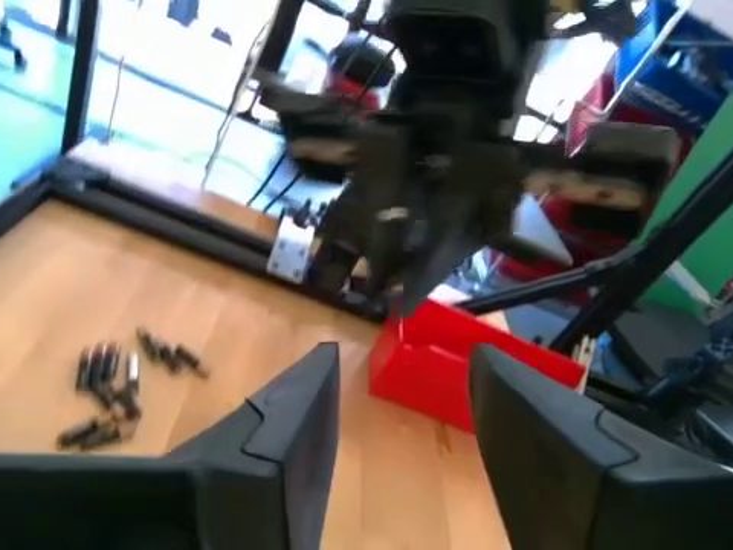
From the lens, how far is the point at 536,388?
8.1cm

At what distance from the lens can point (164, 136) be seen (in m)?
2.534

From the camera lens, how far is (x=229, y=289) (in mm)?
606

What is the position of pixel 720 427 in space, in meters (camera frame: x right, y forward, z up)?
(0.868, 1.235, -0.374)

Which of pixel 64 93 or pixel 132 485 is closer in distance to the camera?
pixel 132 485

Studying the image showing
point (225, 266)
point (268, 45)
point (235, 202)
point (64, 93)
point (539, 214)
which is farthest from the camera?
point (64, 93)

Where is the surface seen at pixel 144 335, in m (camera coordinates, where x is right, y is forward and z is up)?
(-0.224, 0.488, -0.061)

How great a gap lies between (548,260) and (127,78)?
9.179ft

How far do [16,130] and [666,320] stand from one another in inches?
108.89

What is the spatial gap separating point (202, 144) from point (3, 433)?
251.1cm

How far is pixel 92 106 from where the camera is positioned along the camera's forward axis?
227.5 cm

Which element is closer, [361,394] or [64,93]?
[361,394]

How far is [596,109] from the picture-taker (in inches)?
84.43

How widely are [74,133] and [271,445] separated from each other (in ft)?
7.907

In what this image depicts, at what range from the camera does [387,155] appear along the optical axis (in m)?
0.219

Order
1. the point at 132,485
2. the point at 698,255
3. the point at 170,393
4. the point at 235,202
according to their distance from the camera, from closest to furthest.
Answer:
the point at 132,485, the point at 170,393, the point at 235,202, the point at 698,255

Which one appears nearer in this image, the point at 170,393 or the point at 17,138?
the point at 170,393

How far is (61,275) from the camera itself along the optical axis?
50.2 centimetres

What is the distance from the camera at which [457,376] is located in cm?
54.7

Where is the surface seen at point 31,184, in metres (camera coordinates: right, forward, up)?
(-0.395, 0.562, 0.107)

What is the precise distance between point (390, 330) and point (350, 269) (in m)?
0.116

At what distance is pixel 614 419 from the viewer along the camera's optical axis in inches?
2.77
